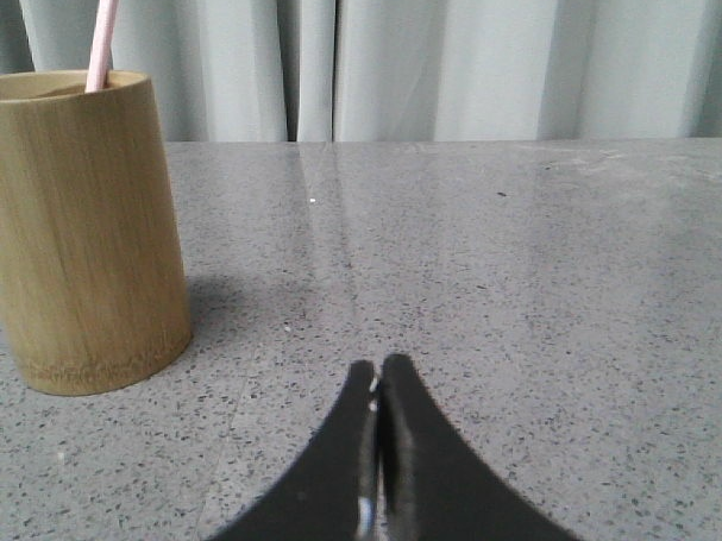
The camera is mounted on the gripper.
the bamboo cup at [89, 225] lateral side relative to the gripper - Left
the bamboo cup at [89, 225] forward offset from fingertips along the approach axis - 11.8 centimeters
